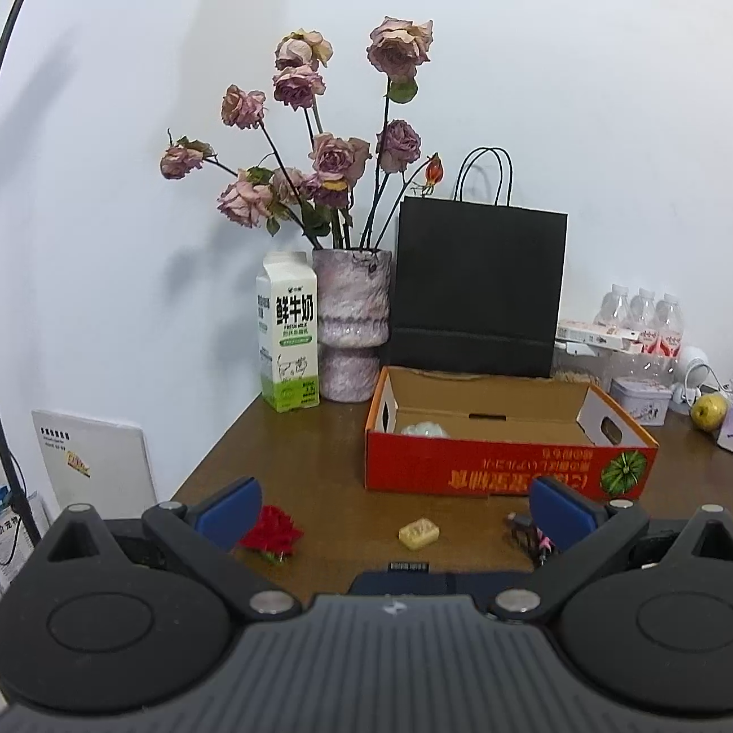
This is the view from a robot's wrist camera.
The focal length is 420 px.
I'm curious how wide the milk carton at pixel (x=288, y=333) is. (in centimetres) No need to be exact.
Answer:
9
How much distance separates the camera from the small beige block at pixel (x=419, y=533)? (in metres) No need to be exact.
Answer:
0.35
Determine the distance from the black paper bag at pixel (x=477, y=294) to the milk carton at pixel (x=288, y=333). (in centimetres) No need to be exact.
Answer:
28
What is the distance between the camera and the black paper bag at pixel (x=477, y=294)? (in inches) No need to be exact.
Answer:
24
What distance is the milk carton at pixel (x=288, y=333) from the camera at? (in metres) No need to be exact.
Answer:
0.58
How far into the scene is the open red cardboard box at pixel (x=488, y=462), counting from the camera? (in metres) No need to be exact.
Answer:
0.41
